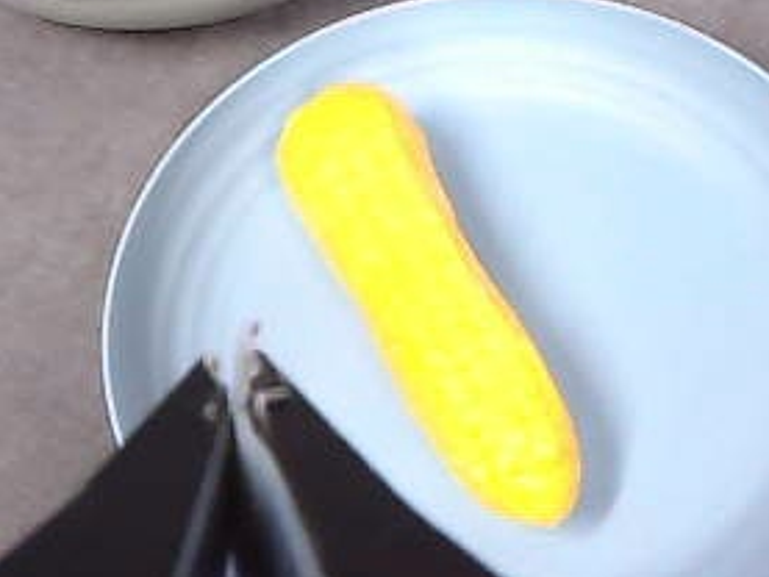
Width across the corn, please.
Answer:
0.034 m
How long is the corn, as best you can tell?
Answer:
0.129 m
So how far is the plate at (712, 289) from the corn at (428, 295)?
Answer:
0.076 m
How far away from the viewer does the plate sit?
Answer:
0.331 m
